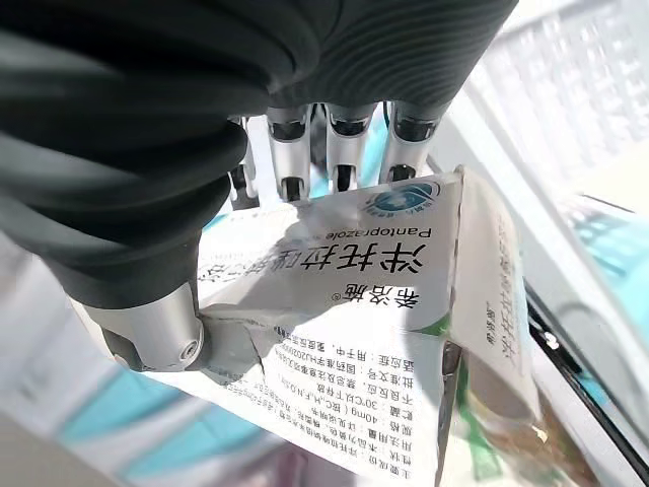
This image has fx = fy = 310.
Point (605,361) appears at a camera distance of 0.244 m.
From the lens, point (590,411) is about 0.254 m away.
Point (560,75) lies at roughly 0.225 m from the camera.
Along the camera's viewing axis, point (580,459) is 0.271 m out.
A string stretched from point (550,94) to point (590,186) would measure 0.085 m.
